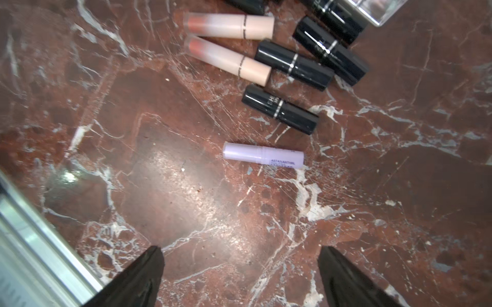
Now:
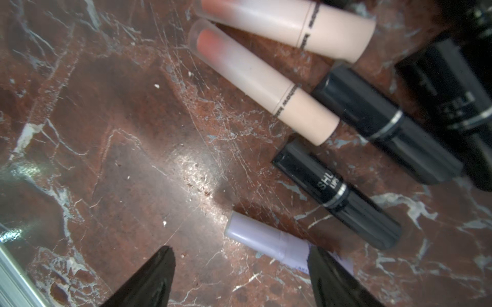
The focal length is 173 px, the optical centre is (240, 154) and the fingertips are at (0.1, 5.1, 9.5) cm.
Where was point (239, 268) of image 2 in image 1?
[238, 186]
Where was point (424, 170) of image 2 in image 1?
[315, 80]
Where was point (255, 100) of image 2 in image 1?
[226, 70]
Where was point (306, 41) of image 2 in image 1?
[245, 33]
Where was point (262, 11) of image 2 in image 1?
[220, 24]
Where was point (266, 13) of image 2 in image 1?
[222, 24]
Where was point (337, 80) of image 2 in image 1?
[263, 47]
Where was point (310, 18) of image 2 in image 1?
[243, 21]
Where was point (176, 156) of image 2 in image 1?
[185, 120]
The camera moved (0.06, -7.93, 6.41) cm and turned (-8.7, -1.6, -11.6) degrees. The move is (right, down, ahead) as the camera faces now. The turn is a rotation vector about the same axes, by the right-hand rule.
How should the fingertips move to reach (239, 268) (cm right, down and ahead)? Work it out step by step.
Same point in image 1: (238, 186)
Lens distortion: small
With the camera's turn undone = (238, 186) rotated by (8.7, 1.6, 11.6) degrees = (239, 159)
Shift in y = 159 - 268 = -109 px
Pixels from centre = 159 - 154 = 5 px
Depth = (focal length × move down - pixels from centre × move ahead) / shift = (173 × (-7.93) - 5 × 6.41) / (-109) = (-1371.89 - 32.05) / (-109) = -1403.94 / (-109) = 12.9 cm
Right of the camera ≈ -0.1 cm
Down from the camera ≈ 8.0 cm
From the fingertips = (right, down, depth) - fingertips = (-0.1, 8.0, 12.9) - (0.1, 5.1, 9.5) = (-0.2, 2.9, 3.4) cm
Is that point where the fingertips would close? no
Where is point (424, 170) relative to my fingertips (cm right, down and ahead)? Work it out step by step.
Same point in image 1: (315, 80)
Lens distortion: small, but non-square pixels can throw off triangulation
Estimated depth ≈ 8.7 cm
Right of the camera = (x - centre x) × depth / focal length = (424 - 240) × 8.7 / 173 = 9.3 cm
Down from the camera = (y - centre y) × depth / focal length = (170 - 154) × 8.7 / 173 = 0.8 cm
From the fingertips = (right, down, depth) - fingertips = (9.3, 0.8, 8.7) - (0.1, 5.1, 9.5) = (9.2, -4.3, -0.8) cm
Is that point where the fingertips would close? no
